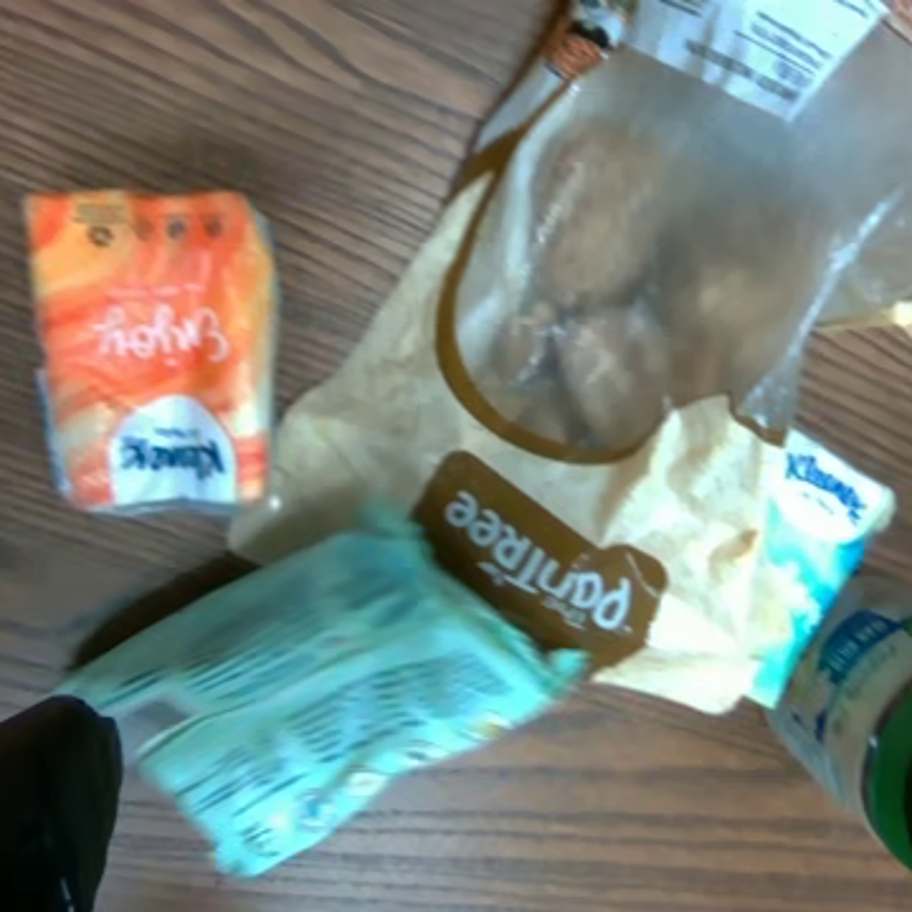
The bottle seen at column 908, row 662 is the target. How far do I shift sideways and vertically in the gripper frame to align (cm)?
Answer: Right 10.7 centimeters; down 7.0 centimeters
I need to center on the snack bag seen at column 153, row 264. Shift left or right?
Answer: Left
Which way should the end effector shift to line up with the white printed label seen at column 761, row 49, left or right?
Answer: Right
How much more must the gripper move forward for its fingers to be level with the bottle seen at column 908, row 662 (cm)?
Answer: 9.9 centimeters
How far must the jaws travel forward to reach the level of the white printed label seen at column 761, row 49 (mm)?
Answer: 124 millimeters
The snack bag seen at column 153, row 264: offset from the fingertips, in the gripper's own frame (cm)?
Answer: Left 8.0 centimeters; up 2.9 centimeters; forward 11.8 centimeters
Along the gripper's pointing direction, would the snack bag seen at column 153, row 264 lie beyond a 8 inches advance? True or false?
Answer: False
